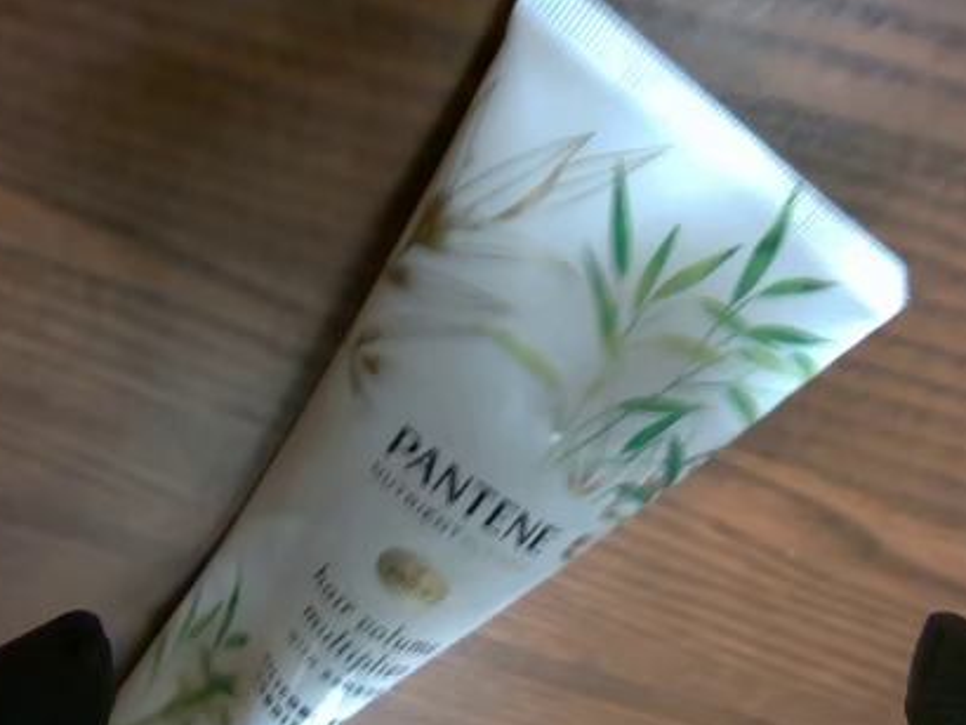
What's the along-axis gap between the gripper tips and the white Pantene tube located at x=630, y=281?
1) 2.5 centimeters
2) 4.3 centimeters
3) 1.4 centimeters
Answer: 2
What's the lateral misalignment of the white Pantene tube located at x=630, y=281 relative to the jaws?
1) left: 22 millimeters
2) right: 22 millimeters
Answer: 2
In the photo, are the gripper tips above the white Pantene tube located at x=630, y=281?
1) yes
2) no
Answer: 2
